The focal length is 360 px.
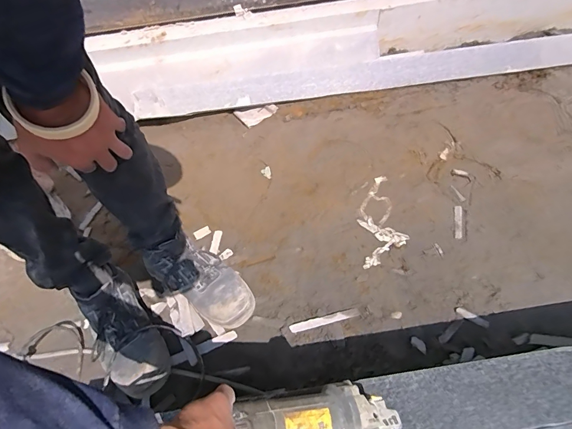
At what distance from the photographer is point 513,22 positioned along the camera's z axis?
4.059 feet

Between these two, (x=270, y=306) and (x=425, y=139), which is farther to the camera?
(x=425, y=139)

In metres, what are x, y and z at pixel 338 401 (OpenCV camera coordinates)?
(0.063, 0.221, 0.425)

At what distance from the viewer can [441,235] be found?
0.88 meters

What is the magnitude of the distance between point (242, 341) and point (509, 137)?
3.146ft

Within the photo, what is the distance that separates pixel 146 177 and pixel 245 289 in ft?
0.99

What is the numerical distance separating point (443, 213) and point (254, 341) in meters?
0.56

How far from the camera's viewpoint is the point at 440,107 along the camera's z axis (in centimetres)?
109.4

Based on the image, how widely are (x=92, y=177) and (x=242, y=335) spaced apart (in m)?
0.43

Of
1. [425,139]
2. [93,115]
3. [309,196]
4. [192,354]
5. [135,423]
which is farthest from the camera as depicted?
[425,139]

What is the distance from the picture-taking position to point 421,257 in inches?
33.35

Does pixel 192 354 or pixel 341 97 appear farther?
pixel 341 97

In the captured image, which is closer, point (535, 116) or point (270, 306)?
point (270, 306)

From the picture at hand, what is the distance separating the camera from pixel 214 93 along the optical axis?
1107mm

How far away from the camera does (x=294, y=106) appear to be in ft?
3.69

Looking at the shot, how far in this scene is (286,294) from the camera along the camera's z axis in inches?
31.77

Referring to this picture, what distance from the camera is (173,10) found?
1073 millimetres

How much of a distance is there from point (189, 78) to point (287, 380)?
901mm

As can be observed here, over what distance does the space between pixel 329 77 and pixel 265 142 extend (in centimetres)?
29.9

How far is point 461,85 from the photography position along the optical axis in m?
1.17

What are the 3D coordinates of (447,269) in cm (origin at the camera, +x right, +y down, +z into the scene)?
(37.0, 12.6, 81.8)

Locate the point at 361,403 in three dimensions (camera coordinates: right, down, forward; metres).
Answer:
(0.090, 0.224, 0.424)

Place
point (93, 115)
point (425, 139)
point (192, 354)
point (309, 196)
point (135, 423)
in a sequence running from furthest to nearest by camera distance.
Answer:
point (425, 139), point (309, 196), point (192, 354), point (93, 115), point (135, 423)
